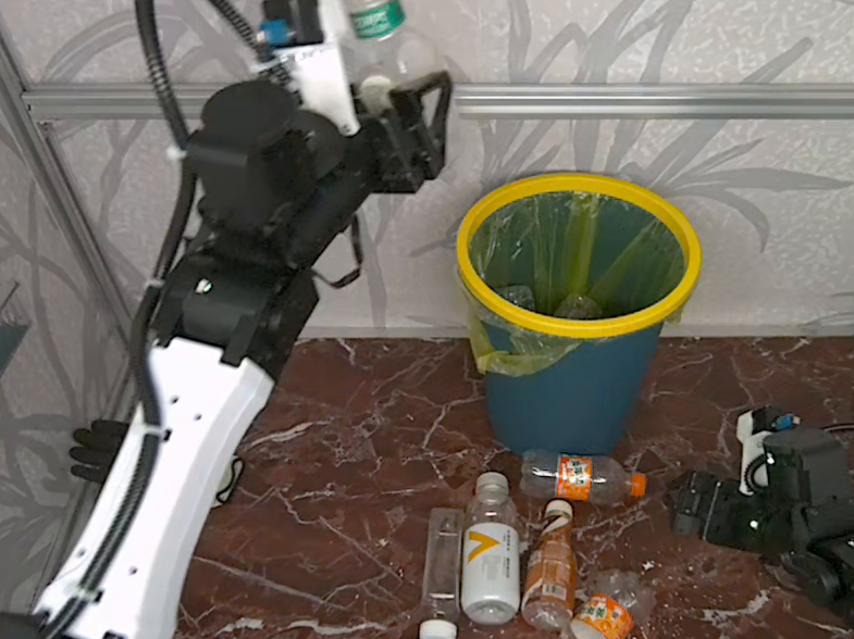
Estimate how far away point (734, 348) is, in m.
1.230
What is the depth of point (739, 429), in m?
0.829
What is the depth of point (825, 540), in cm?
64.5
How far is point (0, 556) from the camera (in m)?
0.950
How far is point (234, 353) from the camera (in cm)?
48.1
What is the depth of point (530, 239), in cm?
103.9
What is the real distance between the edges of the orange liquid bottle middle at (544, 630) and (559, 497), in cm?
17.2
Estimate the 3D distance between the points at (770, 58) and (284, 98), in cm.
71.3
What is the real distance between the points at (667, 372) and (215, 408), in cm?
85.2
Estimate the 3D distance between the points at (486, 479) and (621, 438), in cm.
21.5
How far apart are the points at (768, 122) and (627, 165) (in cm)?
18.3
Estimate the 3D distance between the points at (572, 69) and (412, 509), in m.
0.581
